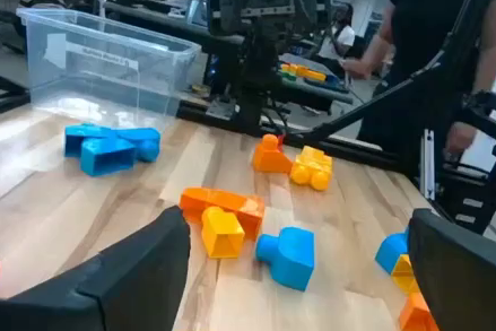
Question: After turning the picture upside down, would the small yellow block @ <223, 232> end up nearer the bottom edge than the small blue block @ <145, 138>?
Answer: no

Question: If this camera image were flipped horizontally once, which side of the small blue block @ <145, 138> would the small yellow block @ <223, 232> be on: right or left?
Answer: left

Question: Scanning the image like a line of English text, which would you come to first, the small yellow block @ <223, 232> or the small blue block @ <145, 138>?
Answer: the small blue block

Question: If this photo were rotated 180 degrees, which would then sit nearer the bottom edge, the small blue block @ <145, 138> or the small yellow block @ <223, 232>?
Answer: the small blue block

